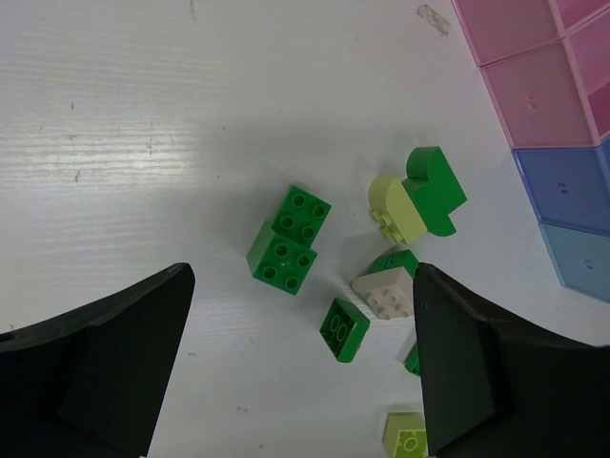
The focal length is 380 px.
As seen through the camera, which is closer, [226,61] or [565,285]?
[226,61]

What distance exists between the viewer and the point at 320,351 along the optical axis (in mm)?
308

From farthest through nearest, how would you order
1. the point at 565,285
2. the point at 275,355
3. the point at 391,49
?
the point at 565,285 → the point at 275,355 → the point at 391,49

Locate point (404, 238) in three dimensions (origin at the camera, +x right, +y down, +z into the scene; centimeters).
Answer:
(7.2, 0.4, 27.2)

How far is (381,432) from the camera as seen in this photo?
33.8 cm

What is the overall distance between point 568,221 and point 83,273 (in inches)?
14.68

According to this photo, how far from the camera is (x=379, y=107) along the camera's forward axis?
0.922 ft

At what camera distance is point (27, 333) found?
0.083 meters

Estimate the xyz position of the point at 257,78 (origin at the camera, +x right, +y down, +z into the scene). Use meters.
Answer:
(-0.032, -0.106, 0.256)

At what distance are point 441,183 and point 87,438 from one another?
0.252 metres

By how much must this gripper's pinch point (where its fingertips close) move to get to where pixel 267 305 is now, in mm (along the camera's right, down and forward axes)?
(-23, 40, 140)

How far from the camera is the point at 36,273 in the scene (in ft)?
0.807

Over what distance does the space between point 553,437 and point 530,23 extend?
10.39 inches

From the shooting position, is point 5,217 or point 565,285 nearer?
point 5,217

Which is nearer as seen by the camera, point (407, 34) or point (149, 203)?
point (149, 203)

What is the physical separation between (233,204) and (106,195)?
84 mm

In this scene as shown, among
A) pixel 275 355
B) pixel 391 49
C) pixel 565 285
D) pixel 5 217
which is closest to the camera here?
pixel 5 217

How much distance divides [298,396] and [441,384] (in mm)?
231

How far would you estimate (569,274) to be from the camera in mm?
339

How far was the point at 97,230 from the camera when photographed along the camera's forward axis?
25.0 centimetres

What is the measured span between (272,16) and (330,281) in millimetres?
195

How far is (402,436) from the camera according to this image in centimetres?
32.2

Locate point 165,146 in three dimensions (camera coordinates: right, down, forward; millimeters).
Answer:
(-94, -58, 251)

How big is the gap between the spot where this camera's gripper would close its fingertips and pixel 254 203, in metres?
0.132

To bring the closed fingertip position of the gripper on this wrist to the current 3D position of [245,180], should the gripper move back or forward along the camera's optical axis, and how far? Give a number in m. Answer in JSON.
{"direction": "forward", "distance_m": 0.118}

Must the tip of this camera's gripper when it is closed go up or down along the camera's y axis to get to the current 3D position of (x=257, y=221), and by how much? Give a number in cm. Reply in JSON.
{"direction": "up", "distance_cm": 2.4}

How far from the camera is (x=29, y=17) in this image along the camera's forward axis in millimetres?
220
